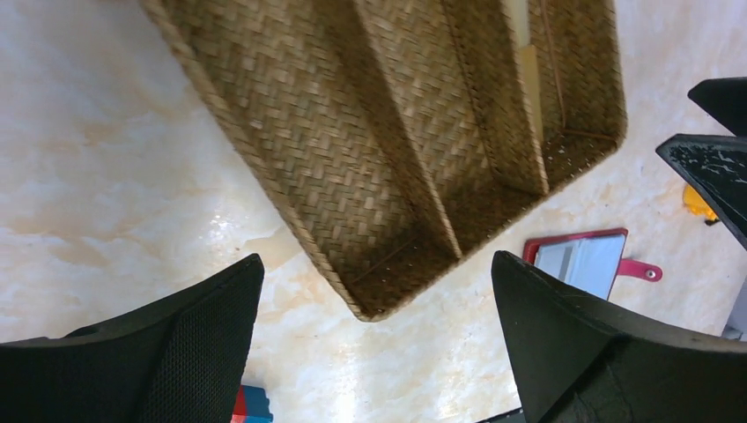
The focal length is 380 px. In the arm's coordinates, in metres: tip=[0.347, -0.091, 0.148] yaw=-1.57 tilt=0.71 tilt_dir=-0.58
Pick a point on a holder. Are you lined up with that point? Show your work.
Holder: at (586, 260)
Going straight down, the gripper lands at: (299, 189)
Offset right in the picture ≈ 0.310 m
Offset up in the picture ≈ -0.109 m
Picture right, in the arm's axes = (cos(yaw), sin(yaw)) = (cos(-1.57), sin(-1.57)) = (0.001, -1.000)
Picture up, in the arm's axes = (-sin(yaw), cos(yaw)) = (1.000, 0.001)
Move = offset right × picture right + offset up × picture up = 0.310 × (0.001, -1.000) + (-0.109) × (1.000, 0.001) = (-0.109, -0.310) m
New position = tip + move = (0.347, -0.091) + (-0.109, -0.310) = (0.238, -0.401) m
Length of the move = √((-0.109)² + (-0.310)²) = 0.329 m
Lined up (within 0.02 m)? 0.329 ≥ 0.02, so no
